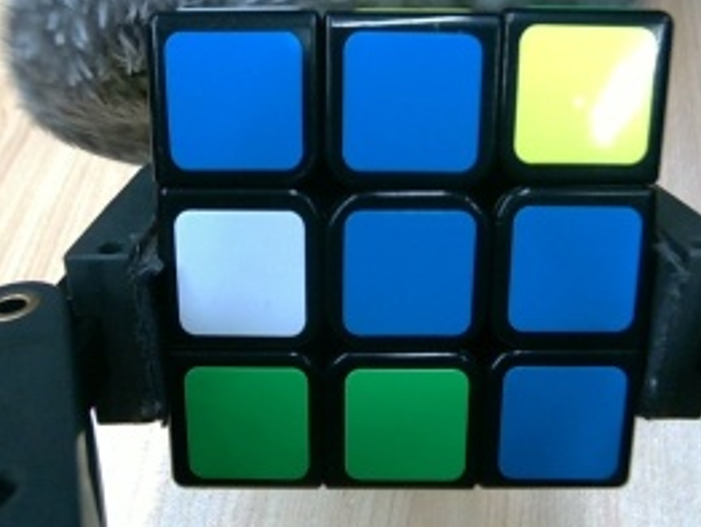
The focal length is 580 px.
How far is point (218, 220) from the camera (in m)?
0.076
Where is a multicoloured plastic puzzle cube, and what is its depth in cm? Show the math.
Pixel: (408, 156)
Endpoints: (161, 247), (648, 247)
Size in the image = 648 - 161 = 487 px
True size ≈ 6.3 cm
Distance = focal length × true size / size in the image = 580 × 6.3 / 487 = 7.5 cm
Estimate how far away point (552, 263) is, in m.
0.075
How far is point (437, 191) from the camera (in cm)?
7.4
